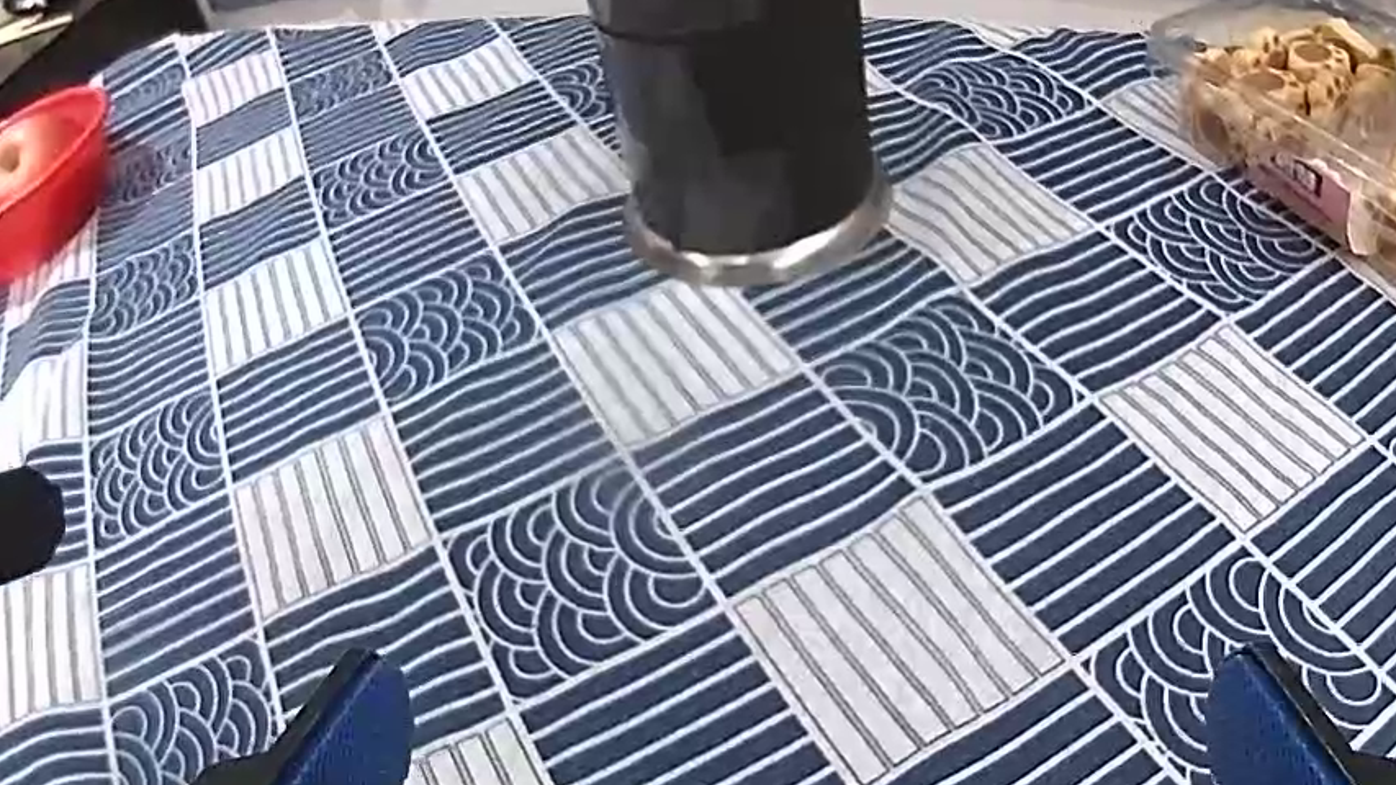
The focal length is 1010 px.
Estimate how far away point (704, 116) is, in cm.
36.1
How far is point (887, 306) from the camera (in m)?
0.392
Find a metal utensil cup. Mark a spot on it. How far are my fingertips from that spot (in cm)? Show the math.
Where the fingertips would meet: pixel (802, 653), depth ~ 12.9 cm
Metal utensil cup: pixel (730, 10), depth ~ 33.0 cm
Ahead = object depth - fingertip depth = 33.0 - 12.9 = 20.1 cm
Right of the fingertips ~ -2.3 cm
Down from the fingertips ~ -16.2 cm
Distance = sqrt(ahead**2 + right**2 + down**2) = sqrt(20.1**2 + (-2.3)**2 + (-16.2)**2) = 25.9 cm
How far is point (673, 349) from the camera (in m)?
0.387
